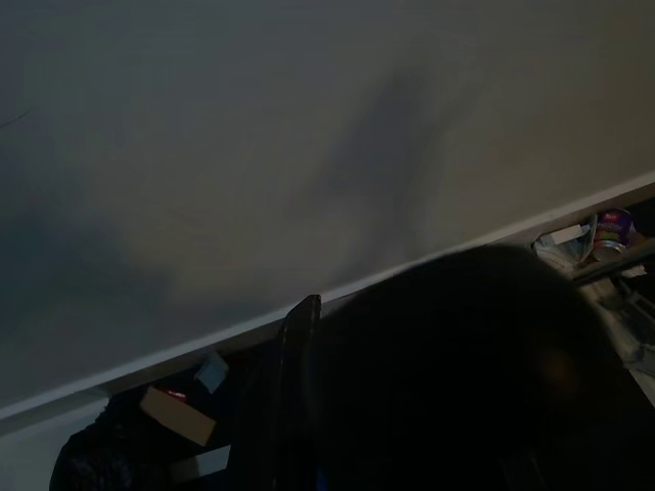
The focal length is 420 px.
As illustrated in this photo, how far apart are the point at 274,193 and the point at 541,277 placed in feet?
1.040

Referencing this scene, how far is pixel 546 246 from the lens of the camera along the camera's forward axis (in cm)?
72.4

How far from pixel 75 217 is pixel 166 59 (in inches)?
6.03

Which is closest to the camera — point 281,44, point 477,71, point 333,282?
point 281,44

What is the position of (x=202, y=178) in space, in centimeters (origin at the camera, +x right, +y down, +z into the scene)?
(-10.3, -5.2, 33.0)

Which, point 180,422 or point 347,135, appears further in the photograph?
point 180,422

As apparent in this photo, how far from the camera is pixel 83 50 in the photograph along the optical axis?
8.62 inches

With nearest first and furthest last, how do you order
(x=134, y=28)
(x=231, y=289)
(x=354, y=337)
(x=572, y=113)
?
(x=354, y=337)
(x=134, y=28)
(x=572, y=113)
(x=231, y=289)

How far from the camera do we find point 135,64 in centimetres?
23.4

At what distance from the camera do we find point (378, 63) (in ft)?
0.962

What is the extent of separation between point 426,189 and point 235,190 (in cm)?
21.6

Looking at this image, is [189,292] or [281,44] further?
[189,292]

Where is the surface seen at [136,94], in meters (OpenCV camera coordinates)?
(-0.118, -0.090, 0.249)

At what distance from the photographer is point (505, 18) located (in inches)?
11.74

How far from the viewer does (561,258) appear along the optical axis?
0.718 m

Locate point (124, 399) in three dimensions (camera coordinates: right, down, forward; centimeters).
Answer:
(-33.0, 24.5, 65.7)

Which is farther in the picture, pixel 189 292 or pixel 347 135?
pixel 189 292

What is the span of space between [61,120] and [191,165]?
8.8cm

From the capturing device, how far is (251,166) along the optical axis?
0.337 metres

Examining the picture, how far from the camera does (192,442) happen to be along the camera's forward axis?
0.643 m

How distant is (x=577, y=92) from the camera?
0.406 meters

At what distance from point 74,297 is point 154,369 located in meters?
0.274
